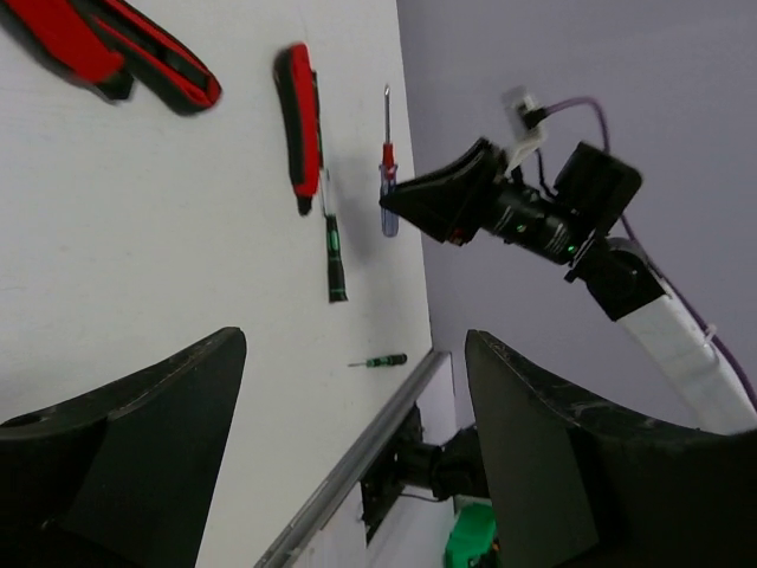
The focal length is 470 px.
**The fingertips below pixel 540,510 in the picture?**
no

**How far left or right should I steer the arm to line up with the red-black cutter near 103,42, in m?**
0.144 metres left

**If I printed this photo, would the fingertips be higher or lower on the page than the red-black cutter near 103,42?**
lower

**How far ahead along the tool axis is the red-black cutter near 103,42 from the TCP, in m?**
0.184 metres

